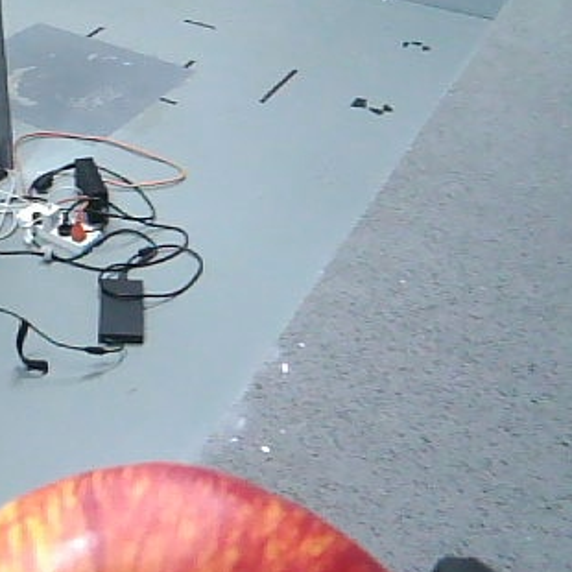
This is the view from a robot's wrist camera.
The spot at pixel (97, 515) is 0.380 meters above the tabletop.
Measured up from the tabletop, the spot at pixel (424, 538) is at 0.000 meters.
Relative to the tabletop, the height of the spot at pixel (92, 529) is 0.380 meters.
